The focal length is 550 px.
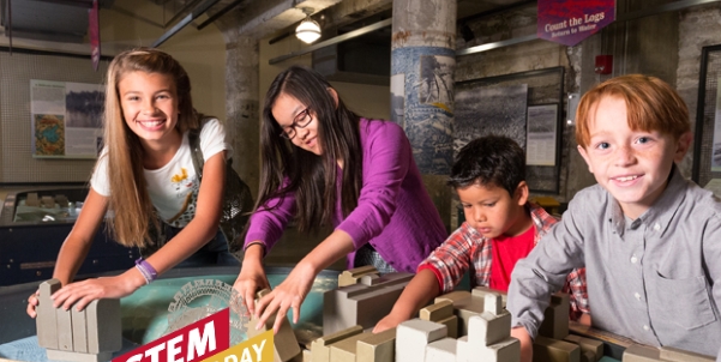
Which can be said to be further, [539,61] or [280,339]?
[539,61]

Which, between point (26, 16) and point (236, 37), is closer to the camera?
point (26, 16)

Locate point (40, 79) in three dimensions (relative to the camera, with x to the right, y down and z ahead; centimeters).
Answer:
(-425, -134, 746)

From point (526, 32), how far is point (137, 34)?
225 inches

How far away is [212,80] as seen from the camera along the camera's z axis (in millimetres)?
8807

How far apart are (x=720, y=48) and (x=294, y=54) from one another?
563 cm

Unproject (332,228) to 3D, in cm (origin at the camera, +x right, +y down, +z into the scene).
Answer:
(-9, 17, 191)

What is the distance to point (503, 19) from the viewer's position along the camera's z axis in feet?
24.8

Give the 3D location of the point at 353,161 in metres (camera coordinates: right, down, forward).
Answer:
(-0.02, -0.06, 1.72)

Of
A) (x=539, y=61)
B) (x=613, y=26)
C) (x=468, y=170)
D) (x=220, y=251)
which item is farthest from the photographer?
(x=539, y=61)

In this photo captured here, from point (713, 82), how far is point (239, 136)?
20.1 feet

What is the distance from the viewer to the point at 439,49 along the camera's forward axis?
403cm

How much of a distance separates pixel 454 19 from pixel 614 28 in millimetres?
2398

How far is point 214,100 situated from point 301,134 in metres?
7.58

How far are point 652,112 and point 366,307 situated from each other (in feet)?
2.19

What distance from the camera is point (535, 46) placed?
7.03 m

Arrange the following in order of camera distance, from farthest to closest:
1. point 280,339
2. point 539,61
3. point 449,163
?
point 539,61, point 449,163, point 280,339

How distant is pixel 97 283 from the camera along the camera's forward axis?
4.14 feet

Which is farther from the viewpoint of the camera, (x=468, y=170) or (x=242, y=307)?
(x=468, y=170)

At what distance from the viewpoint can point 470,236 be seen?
172cm

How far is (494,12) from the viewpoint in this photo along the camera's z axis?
7431 mm

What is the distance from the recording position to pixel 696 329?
3.61 feet

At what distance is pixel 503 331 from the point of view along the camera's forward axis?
75cm
